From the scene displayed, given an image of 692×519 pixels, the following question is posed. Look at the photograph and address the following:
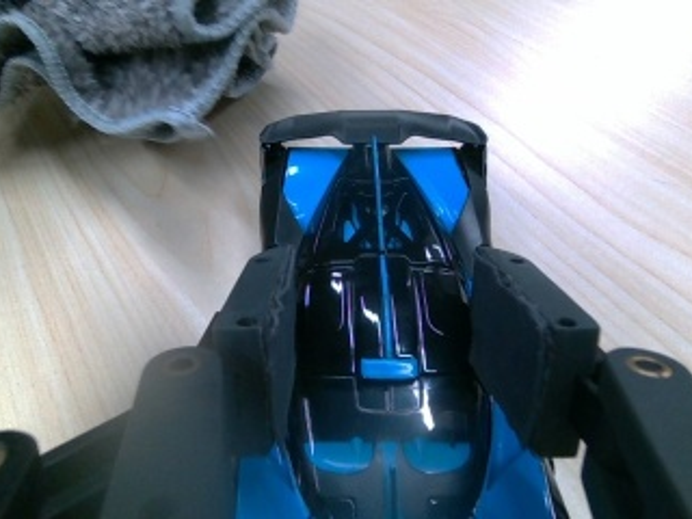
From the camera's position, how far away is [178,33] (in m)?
0.155

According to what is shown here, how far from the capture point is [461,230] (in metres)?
0.109

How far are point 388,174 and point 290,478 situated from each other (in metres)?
0.076

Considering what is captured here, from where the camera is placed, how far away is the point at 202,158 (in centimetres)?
18.5

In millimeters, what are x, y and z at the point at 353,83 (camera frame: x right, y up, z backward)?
(4, 82, -217)

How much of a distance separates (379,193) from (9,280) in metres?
0.124

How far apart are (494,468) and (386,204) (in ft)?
0.198

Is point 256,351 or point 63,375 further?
point 63,375

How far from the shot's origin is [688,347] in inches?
5.28

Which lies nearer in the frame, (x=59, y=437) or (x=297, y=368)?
(x=297, y=368)

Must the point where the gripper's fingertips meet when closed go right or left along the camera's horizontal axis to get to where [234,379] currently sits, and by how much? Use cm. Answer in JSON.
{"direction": "left", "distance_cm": 2.4}

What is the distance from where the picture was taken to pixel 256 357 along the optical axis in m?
0.068

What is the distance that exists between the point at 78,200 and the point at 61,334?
0.189ft

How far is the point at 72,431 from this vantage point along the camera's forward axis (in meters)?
0.120

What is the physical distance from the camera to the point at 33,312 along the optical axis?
14.2 cm

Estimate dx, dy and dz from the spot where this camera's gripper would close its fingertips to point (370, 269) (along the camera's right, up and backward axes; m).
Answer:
(-0.003, 0.004, 0.017)

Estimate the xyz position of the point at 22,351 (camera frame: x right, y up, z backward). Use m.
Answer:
(-0.093, -0.026, -0.134)

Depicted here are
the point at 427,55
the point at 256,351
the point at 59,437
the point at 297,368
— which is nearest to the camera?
the point at 256,351

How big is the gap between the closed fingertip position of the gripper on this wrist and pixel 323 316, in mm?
25

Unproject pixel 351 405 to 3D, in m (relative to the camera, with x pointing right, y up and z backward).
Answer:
(0.001, -0.026, -0.084)

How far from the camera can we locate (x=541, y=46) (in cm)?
23.7

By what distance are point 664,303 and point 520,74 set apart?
0.129 m

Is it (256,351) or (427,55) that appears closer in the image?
(256,351)

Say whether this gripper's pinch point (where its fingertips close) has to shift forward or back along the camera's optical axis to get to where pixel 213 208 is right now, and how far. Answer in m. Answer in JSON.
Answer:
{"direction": "forward", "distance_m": 0.056}

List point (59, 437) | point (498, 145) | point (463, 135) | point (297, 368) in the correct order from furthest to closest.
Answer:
point (498, 145) → point (463, 135) → point (59, 437) → point (297, 368)

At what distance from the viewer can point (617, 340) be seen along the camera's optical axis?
0.136m
